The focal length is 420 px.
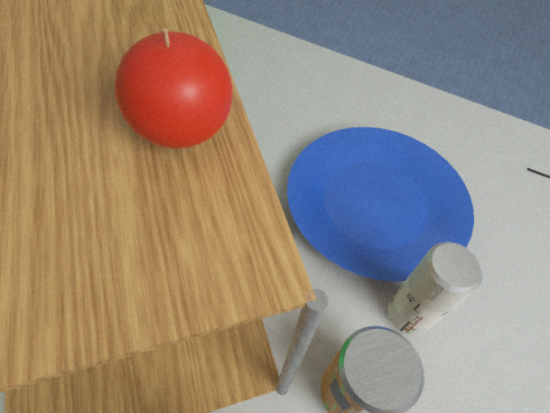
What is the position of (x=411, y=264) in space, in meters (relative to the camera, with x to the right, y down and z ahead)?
(0.170, 0.072, 0.518)

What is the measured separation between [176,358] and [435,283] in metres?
0.277

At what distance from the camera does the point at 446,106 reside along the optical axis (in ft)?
2.322

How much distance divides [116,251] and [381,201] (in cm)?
41.8

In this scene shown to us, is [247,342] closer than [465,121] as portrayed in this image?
Yes

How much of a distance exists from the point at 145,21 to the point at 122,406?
14.48 inches

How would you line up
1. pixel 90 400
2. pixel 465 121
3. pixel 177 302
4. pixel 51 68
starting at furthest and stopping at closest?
1. pixel 465 121
2. pixel 90 400
3. pixel 51 68
4. pixel 177 302

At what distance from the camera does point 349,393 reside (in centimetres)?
34.3

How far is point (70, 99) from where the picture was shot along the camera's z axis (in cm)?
30.7

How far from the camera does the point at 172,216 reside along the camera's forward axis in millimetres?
257

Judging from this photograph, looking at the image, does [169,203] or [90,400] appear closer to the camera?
[169,203]

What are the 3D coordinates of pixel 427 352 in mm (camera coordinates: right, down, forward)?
(173, 166, 472)

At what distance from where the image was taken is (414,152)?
2.038ft

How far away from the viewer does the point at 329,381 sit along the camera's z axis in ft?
1.292

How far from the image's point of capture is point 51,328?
8.45 inches

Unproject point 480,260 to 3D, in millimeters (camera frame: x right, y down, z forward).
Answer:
(269, 71, 544)

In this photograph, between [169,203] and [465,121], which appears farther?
[465,121]

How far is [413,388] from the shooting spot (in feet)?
1.132

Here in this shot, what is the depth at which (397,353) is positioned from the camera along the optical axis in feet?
1.181

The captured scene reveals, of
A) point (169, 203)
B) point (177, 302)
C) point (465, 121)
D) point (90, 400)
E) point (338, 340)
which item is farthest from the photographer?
point (465, 121)

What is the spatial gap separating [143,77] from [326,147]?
1.339 feet

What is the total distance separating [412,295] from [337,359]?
111 millimetres

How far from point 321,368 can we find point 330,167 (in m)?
0.280
